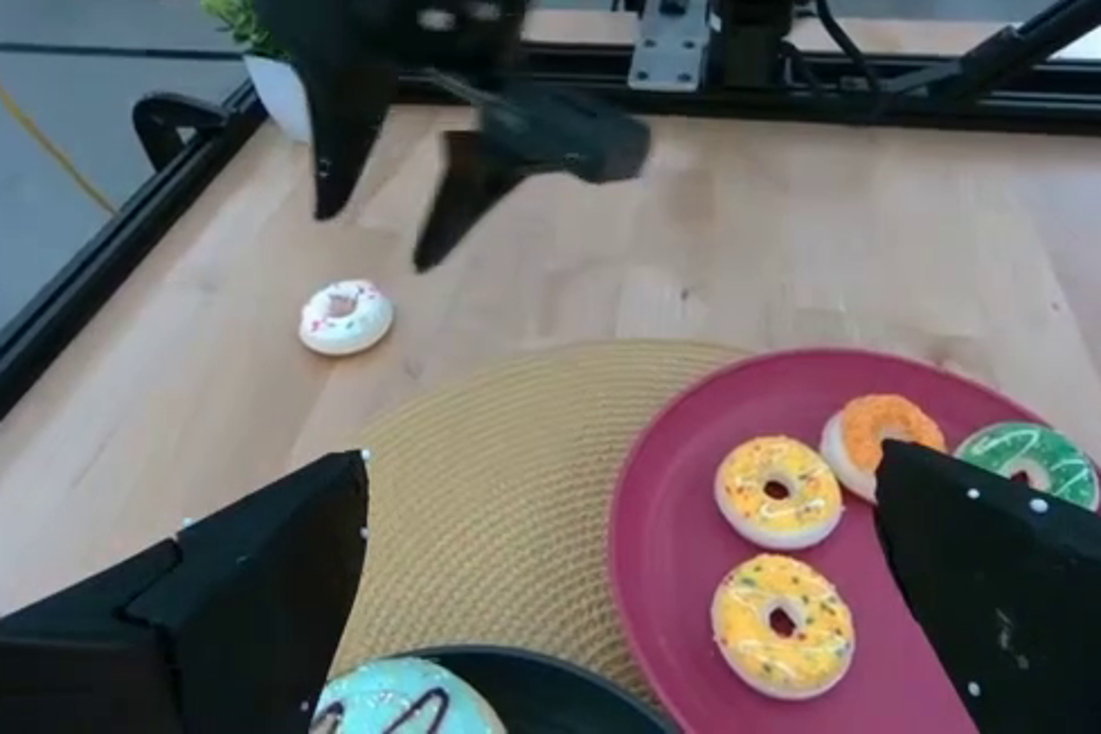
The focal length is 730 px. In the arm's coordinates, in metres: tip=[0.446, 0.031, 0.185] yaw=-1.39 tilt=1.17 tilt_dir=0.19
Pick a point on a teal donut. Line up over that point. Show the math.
Teal donut: pixel (395, 699)
Spot straight below the gripper: below the image
Gap right in the image ≈ -0.062 m
Gap up in the image ≈ 0.017 m
Image right, in the arm's axes = (cos(yaw), sin(yaw)) = (cos(-1.39), sin(-1.39)) = (0.180, -0.984)
Image up, in the arm's axes = (-sin(yaw), cos(yaw)) = (0.984, 0.180)
Move = gap right × image right + gap up × image up = -0.062 × (0.180, -0.984) + 0.017 × (0.984, 0.180) = (0.006, 0.064) m
New position = tip + move = (0.446, 0.031) + (0.006, 0.064) = (0.452, 0.095) m
Distance to move = √(0.006² + 0.064²) = 0.064 m
Lined up before moving (within 0.02 m)? 0.064 ≥ 0.02, so no
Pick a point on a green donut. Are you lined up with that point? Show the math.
Green donut: pixel (1030, 464)
Spot straight below the gripper: below the image
Gap right in the image ≈ 0.171 m
Gap up in the image ≈ 0.105 m
Image right, in the arm's axes = (cos(yaw), sin(yaw)) = (cos(-1.39), sin(-1.39)) = (0.180, -0.984)
Image up, in the arm's axes = (-sin(yaw), cos(yaw)) = (0.984, 0.180)
Move = gap right × image right + gap up × image up = 0.171 × (0.180, -0.984) + 0.105 × (0.984, 0.180) = (0.134, -0.149) m
New position = tip + move = (0.446, 0.031) + (0.134, -0.149) = (0.580, -0.118) m
Distance to move = √(0.134² + (-0.149)²) = 0.200 m
Lined up (within 0.02 m)? 0.200 ≥ 0.02, so no
